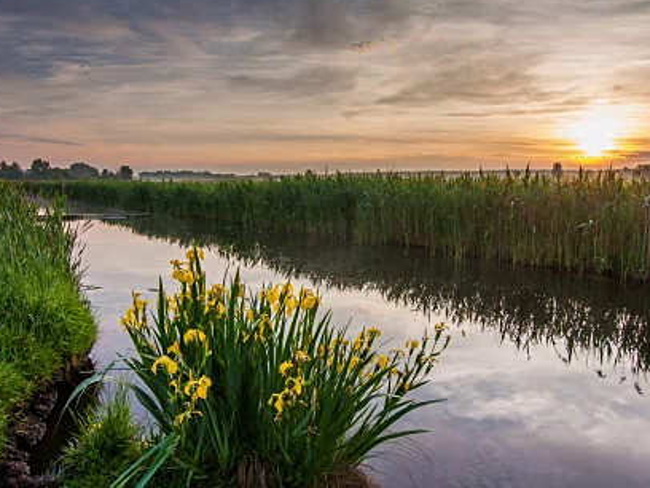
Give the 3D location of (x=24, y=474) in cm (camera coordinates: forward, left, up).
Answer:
(378, 192, -147)

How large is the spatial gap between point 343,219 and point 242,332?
13937 millimetres

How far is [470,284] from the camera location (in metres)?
9.87

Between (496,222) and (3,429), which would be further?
(496,222)

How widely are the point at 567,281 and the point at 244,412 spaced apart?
8408 millimetres

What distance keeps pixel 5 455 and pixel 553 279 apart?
8.85 m

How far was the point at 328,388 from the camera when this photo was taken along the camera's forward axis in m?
2.87

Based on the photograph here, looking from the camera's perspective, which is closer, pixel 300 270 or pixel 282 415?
pixel 282 415

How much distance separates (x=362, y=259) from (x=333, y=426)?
1013 centimetres

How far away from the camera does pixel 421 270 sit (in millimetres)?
11385

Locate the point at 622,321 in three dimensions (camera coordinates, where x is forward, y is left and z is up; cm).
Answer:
(743, -403, -105)

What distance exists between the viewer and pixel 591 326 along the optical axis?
7268 millimetres

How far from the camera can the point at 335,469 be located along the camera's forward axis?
3057 millimetres

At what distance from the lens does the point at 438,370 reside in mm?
5815

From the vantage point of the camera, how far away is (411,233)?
14.4 meters

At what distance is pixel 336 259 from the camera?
42.8ft

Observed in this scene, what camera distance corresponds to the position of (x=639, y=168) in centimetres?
1111

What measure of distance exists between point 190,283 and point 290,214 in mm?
16147

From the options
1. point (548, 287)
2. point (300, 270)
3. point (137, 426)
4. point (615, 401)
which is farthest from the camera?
point (300, 270)

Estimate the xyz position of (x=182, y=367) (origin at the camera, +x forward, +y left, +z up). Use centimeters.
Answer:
(282, 69, -60)

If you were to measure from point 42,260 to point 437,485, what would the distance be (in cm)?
539

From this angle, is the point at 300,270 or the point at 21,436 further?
the point at 300,270

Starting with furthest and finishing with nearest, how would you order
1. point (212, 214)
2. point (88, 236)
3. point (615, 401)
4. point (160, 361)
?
point (212, 214) → point (88, 236) → point (615, 401) → point (160, 361)
